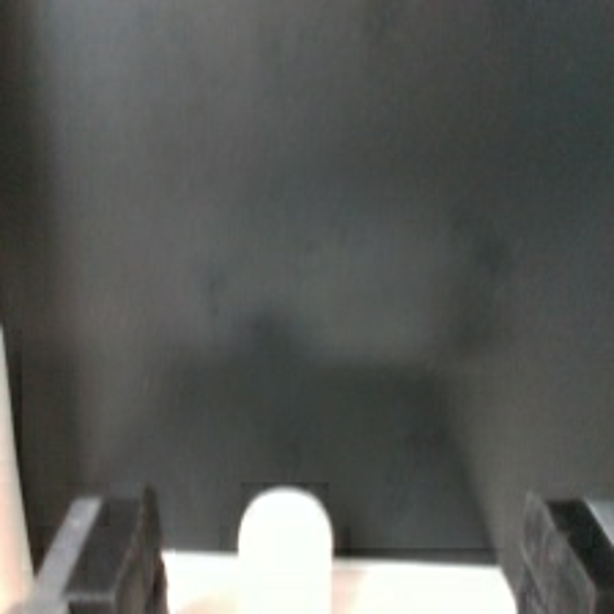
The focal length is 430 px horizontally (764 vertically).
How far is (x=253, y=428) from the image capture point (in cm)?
11.0

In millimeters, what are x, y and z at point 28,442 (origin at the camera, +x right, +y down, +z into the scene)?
(-71, 20, 109)

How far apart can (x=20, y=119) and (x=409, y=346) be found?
96 mm

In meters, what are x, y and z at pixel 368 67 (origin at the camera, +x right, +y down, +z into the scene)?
(0.013, -0.030, 0.099)

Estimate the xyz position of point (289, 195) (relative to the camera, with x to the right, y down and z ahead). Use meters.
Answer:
(-0.005, -0.014, 0.102)

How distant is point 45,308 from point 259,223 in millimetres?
53

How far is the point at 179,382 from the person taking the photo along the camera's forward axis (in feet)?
0.354

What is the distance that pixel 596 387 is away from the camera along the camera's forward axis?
0.364ft

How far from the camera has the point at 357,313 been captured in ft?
0.350

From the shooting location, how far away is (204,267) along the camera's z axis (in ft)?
0.342

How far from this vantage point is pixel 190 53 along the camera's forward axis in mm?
98

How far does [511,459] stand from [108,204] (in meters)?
0.106

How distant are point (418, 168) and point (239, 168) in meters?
0.042

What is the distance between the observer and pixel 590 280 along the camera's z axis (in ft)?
0.351

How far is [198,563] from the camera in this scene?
11.4cm

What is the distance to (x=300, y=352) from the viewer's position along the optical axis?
0.108m

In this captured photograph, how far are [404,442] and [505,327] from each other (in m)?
0.030

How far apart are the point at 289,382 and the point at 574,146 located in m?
0.075
